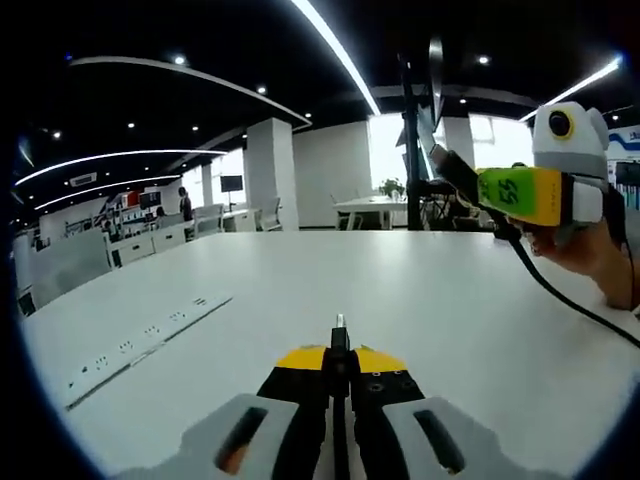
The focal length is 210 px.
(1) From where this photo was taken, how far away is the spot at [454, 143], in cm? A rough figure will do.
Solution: 379 centimeters
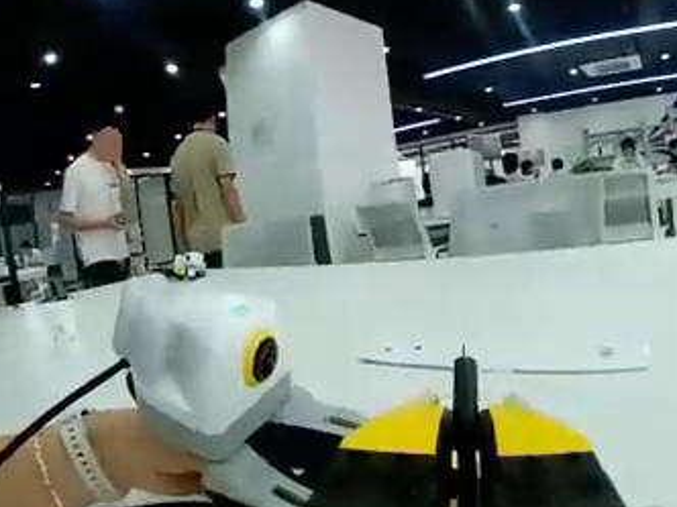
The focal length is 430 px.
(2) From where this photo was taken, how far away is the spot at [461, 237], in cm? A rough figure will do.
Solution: 116 centimeters
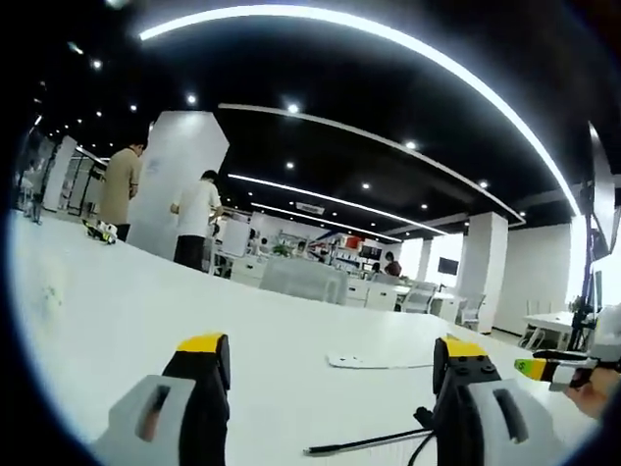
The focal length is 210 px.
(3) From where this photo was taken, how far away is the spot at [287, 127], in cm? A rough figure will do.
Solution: 322 centimeters
